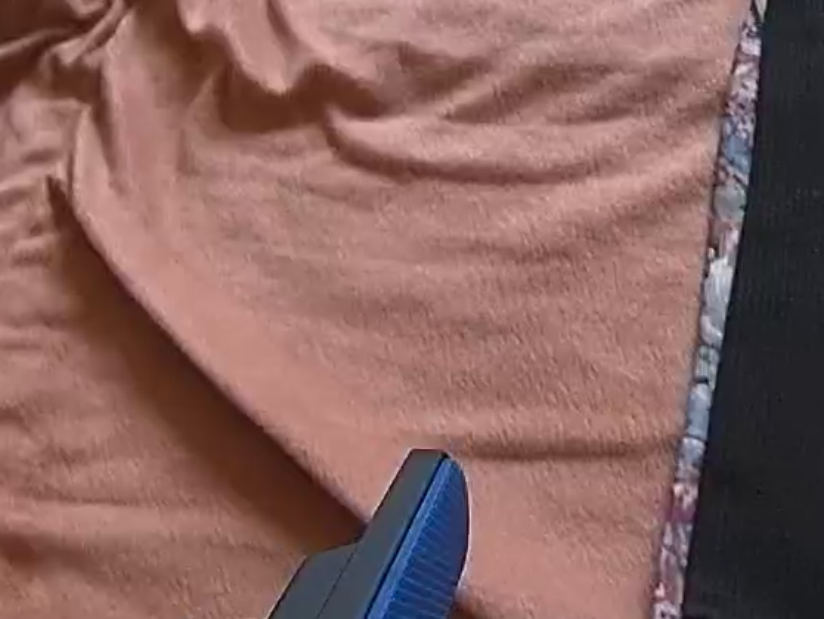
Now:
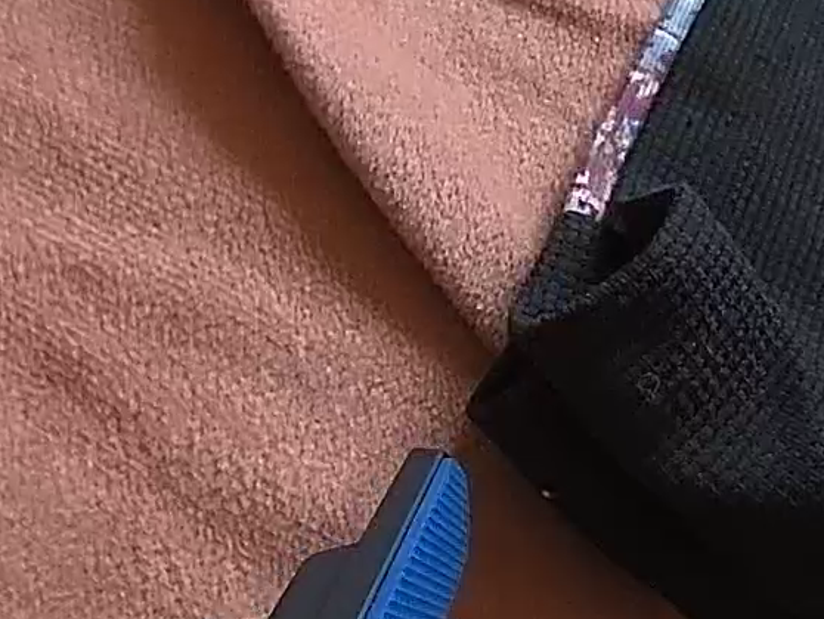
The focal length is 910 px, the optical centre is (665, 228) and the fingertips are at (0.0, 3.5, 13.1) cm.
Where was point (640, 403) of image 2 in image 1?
out of view
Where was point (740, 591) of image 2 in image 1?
out of view
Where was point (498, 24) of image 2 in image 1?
[568, 480]
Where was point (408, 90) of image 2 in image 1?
[520, 566]
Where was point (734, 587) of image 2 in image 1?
out of view
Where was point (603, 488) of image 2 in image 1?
out of view
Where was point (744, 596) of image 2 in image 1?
out of view
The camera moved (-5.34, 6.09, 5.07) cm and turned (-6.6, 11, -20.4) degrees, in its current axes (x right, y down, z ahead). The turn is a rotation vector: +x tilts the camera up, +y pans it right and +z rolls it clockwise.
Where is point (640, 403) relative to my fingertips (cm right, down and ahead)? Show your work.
Match in image 1: out of view, so can't triangulate
Estimated depth ~ 12.8 cm
Right of the camera = (x - centre x) * depth / focal length = (640 - 665) * 12.8 / 910 = -0.4 cm
Down from the camera = (y - centre y) * depth / focal length = (403 - 228) * 12.8 / 910 = 2.5 cm
Offset = (right, down, depth) - fingertips = (-0.4, 2.5, 12.8) - (0.0, 3.5, 13.1) = (-0.4, -1.0, -0.3) cm
If I closed now, would that point be between the fingertips? maybe
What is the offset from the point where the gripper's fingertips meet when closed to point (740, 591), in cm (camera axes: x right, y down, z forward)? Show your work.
Match in image 1: out of view, so can't triangulate
Estimated depth ~ 14.0 cm
Right of the camera ~ 1.2 cm
Down from the camera ~ 5.9 cm
Offset = (right, down, depth) - fingertips = (1.2, 5.9, 14.0) - (0.0, 3.5, 13.1) = (1.2, 2.4, 0.9) cm
If I closed now, would that point be between the fingertips? no
